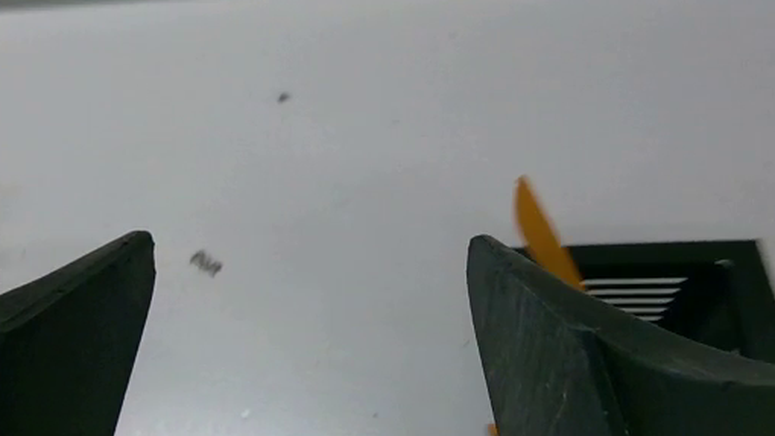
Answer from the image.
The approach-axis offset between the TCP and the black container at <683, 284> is 54 mm.
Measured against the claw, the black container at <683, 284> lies right.
